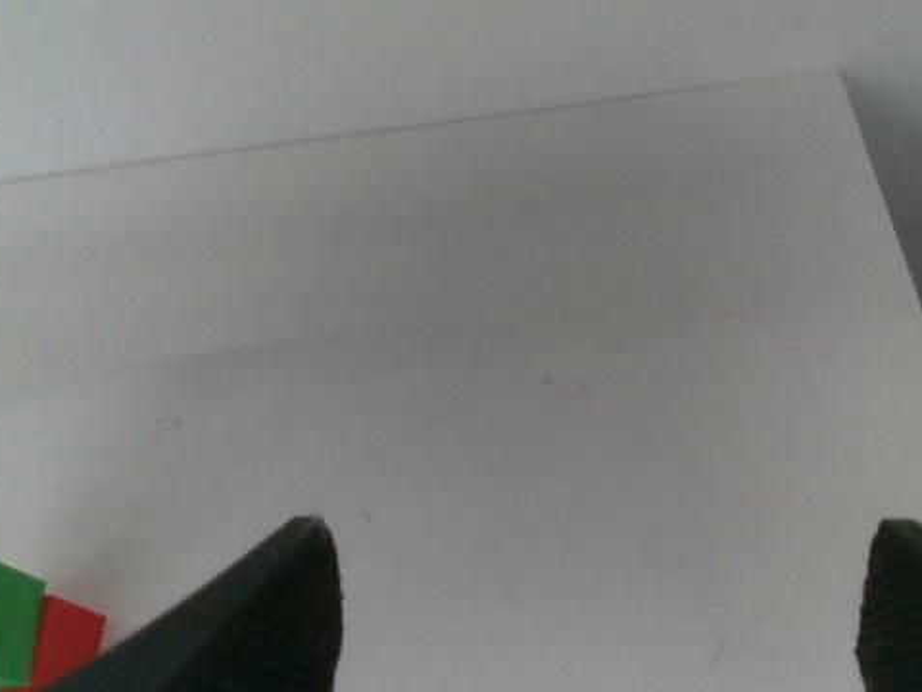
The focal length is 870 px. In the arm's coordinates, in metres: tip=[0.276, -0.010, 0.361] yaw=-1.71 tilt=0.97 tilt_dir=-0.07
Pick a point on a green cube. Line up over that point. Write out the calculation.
Green cube: pixel (6, 593)
Going straight down, the gripper lands: below the picture
Offset right in the picture ≈ -0.282 m
Offset up in the picture ≈ 0.093 m
Picture right, in the arm's axes = (cos(yaw), sin(yaw)) = (cos(-1.71), sin(-1.71)) = (-0.139, -0.990)
Picture up, in the arm's axes = (-sin(yaw), cos(yaw)) = (0.990, -0.139)
Move = offset right × picture right + offset up × picture up = -0.282 × (-0.139, -0.990) + 0.093 × (0.990, -0.139) = (0.131, 0.266) m
Goal = tip + move = (0.276, -0.010) + (0.131, 0.266) = (0.407, 0.256) m
Distance to move = √(0.131² + 0.266²) = 0.297 m
Lined up to begin with (within 0.02 m)? 0.297 ≥ 0.02, so no
